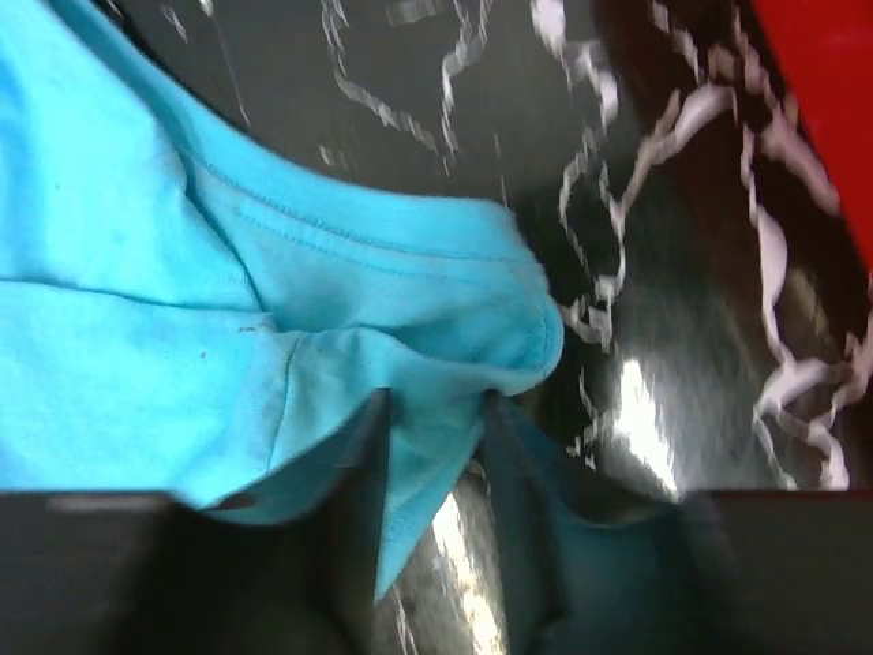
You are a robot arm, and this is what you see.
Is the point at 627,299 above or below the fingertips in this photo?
Above.
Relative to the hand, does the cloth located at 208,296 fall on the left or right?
Left.
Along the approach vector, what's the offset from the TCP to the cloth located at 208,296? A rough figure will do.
0.03 m.
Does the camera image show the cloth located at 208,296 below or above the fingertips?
Above.
